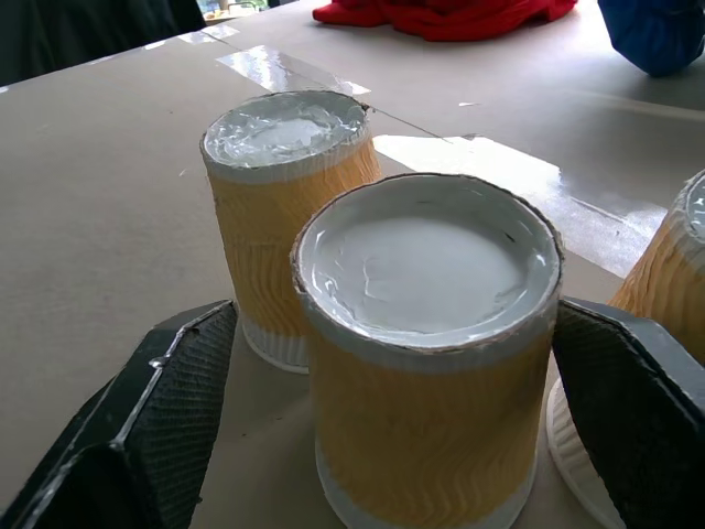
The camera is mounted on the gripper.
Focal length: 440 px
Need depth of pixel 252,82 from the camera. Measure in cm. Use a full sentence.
Pixel 252,82 sits 41.1 centimeters from the camera.
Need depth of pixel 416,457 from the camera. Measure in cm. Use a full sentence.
Pixel 416,457 sits 8.8 centimeters from the camera.
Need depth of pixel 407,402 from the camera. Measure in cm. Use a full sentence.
Pixel 407,402 sits 8.2 centimeters from the camera.
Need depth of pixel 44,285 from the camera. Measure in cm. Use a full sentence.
Pixel 44,285 sits 22.1 centimeters from the camera.
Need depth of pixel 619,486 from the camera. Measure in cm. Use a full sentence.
Pixel 619,486 sits 7.1 centimeters from the camera.
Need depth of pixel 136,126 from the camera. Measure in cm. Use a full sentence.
Pixel 136,126 sits 36.2 centimeters from the camera.
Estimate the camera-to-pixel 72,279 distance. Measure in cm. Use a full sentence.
The depth of pixel 72,279 is 22.2 centimeters.
